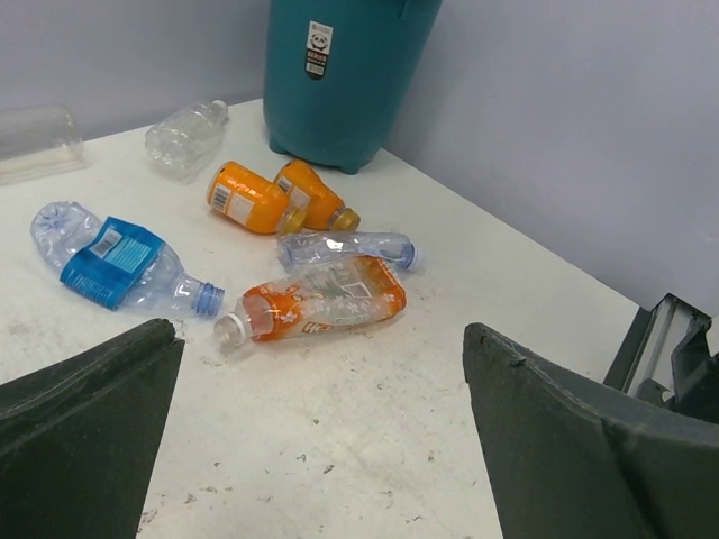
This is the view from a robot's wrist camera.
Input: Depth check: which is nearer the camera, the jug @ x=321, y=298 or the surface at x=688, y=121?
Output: The jug @ x=321, y=298
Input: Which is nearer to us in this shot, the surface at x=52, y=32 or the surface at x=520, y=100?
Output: The surface at x=52, y=32
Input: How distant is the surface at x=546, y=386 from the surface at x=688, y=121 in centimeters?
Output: 69.6 centimeters
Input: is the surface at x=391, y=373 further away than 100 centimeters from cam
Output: No
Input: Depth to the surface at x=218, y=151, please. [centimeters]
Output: 71.5 centimeters
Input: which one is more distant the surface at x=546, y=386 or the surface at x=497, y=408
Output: The surface at x=497, y=408
